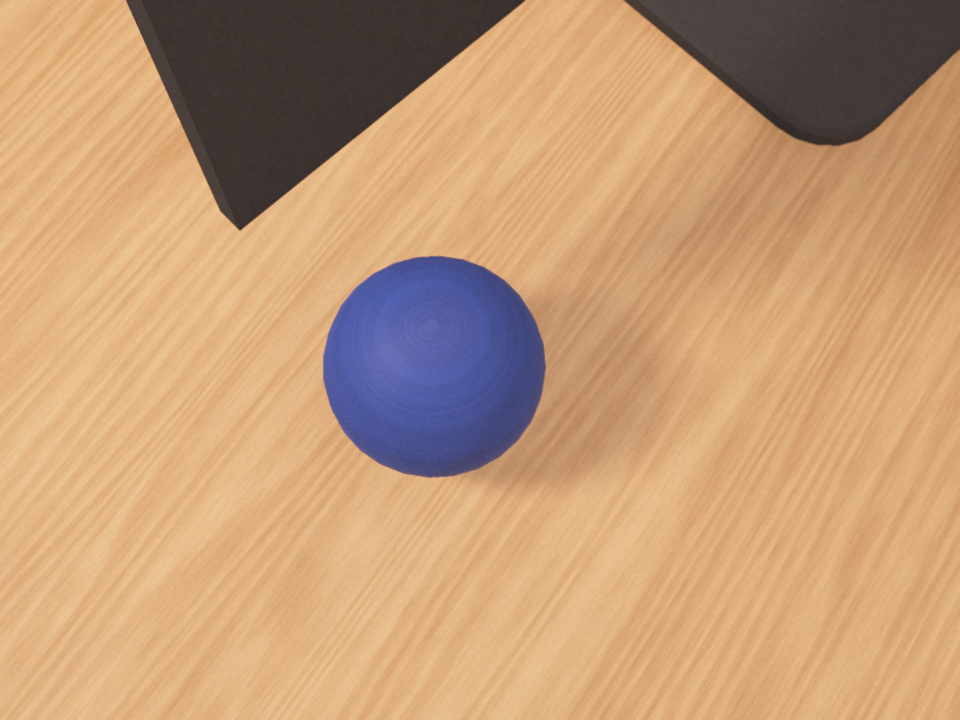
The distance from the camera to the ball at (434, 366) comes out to thirty centimetres.
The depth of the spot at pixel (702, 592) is thirty-four centimetres.
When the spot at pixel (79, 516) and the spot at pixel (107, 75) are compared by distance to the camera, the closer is the spot at pixel (79, 516).
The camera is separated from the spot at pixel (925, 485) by thirty-five centimetres.
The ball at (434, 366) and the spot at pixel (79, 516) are thirteen centimetres apart.
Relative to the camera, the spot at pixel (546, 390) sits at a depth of thirty-six centimetres.
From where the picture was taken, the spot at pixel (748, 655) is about thirty-three centimetres away.
